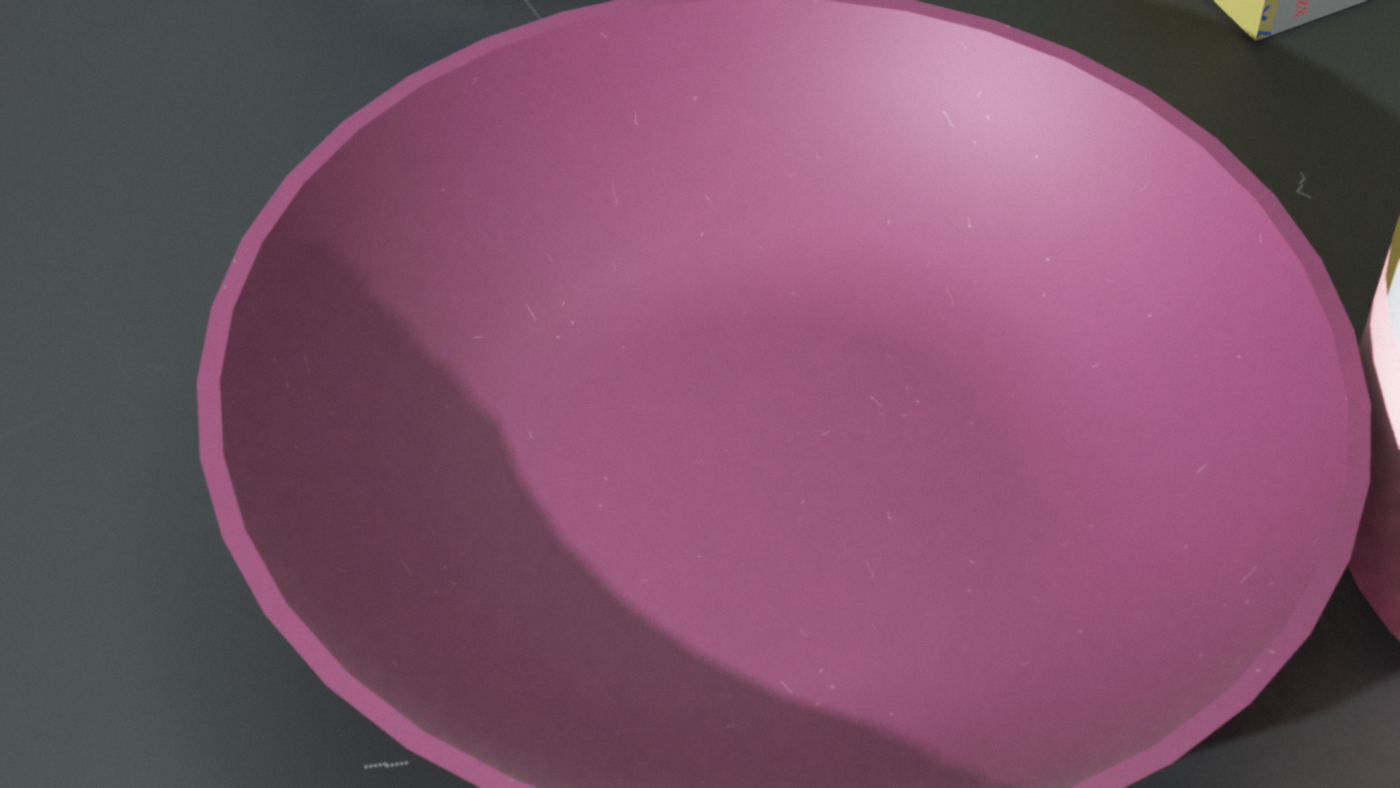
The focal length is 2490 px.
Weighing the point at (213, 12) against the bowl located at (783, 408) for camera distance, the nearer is the bowl located at (783, 408).
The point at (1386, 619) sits 347 mm from the camera.
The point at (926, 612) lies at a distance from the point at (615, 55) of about 102 mm.
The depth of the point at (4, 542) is 353 mm.
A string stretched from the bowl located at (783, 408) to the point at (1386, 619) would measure 91 mm.
